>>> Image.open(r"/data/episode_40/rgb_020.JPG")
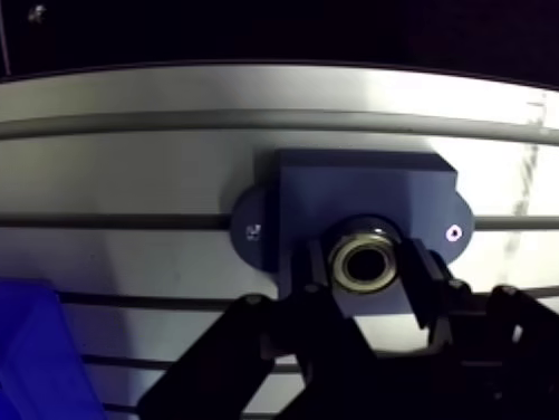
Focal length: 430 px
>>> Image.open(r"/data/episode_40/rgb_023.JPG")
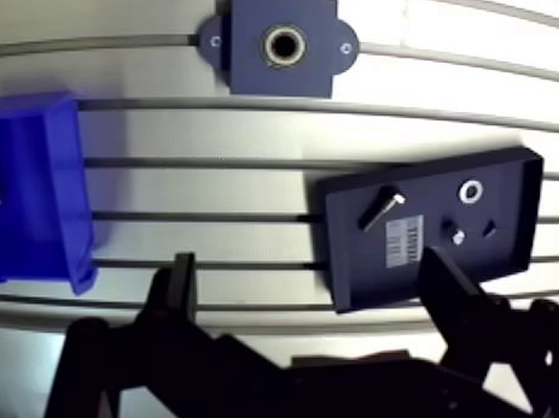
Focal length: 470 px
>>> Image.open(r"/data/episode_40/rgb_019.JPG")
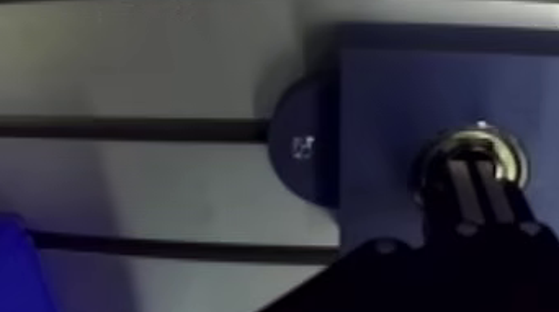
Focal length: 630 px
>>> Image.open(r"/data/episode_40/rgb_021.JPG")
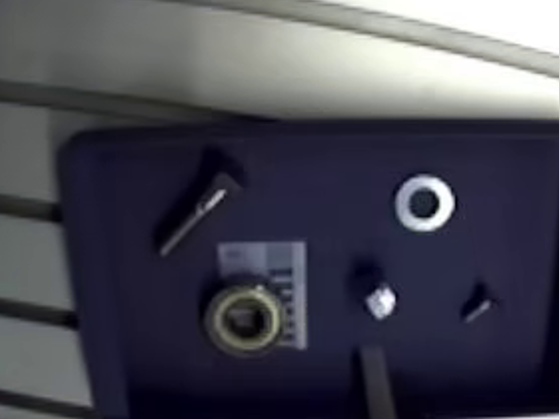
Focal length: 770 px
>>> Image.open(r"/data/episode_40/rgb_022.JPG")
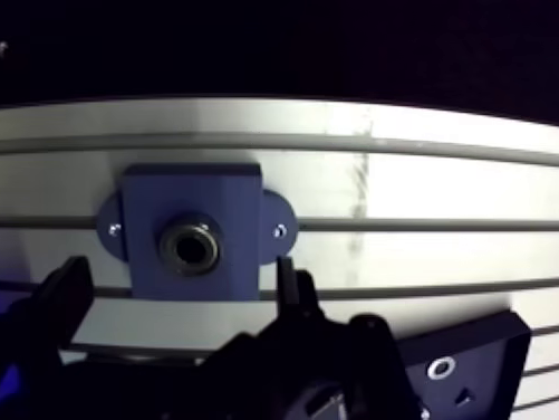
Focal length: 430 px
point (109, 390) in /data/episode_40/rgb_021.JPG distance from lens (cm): 31.3
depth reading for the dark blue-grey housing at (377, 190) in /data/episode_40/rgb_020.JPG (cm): 17.2
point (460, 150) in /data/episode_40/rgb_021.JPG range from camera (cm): 30.3
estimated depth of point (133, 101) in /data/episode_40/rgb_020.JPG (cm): 17.7
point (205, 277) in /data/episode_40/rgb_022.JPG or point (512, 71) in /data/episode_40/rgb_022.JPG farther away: point (512, 71) in /data/episode_40/rgb_022.JPG
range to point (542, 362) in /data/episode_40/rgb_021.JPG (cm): 33.0
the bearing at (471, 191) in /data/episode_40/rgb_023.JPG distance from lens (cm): 40.3
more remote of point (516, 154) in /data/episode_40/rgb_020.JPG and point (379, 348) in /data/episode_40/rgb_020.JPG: point (379, 348) in /data/episode_40/rgb_020.JPG
